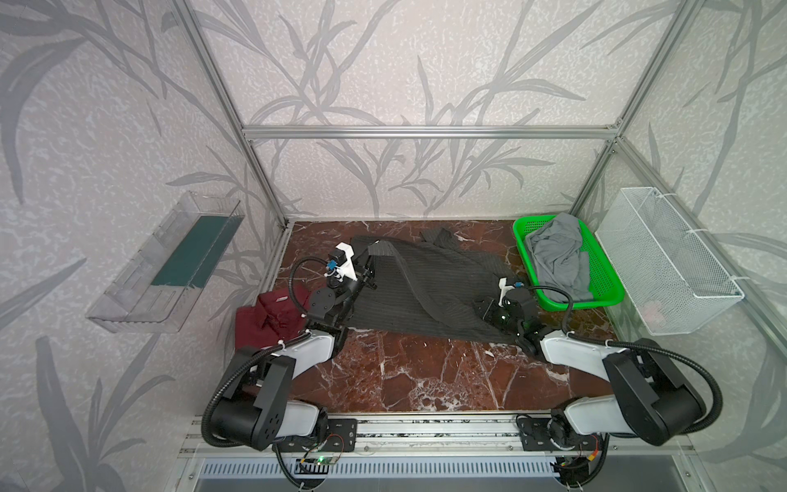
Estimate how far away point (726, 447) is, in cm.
67.1
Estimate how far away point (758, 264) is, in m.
0.602
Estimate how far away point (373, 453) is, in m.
0.733
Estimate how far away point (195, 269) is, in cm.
62.3
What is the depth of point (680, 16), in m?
0.733
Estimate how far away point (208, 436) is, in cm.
41.2
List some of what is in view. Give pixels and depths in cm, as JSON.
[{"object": "aluminium cage frame", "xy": [248, 135], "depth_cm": 96.5}]
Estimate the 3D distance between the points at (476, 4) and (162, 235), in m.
0.925
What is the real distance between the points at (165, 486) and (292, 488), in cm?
29.2
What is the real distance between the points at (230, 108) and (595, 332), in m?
1.301
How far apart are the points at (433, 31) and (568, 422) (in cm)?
98.5
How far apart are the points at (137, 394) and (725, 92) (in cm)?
142.2
